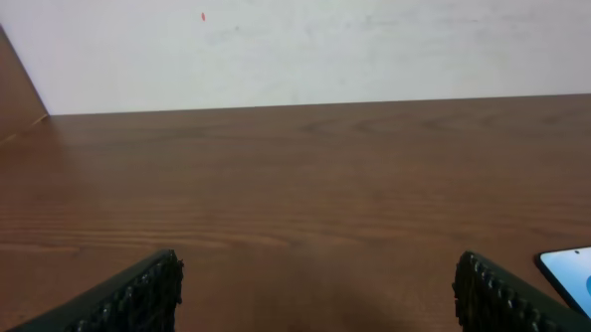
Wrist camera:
### What's the horizontal offset of the phone from the tool tip in this view?
A: right 22.6 centimetres
B: left 22.6 centimetres
A

### Distance the end effector must still advance to draw even with the phone?
A: 38.7 centimetres
B: 12.7 centimetres
C: 22.2 centimetres
B

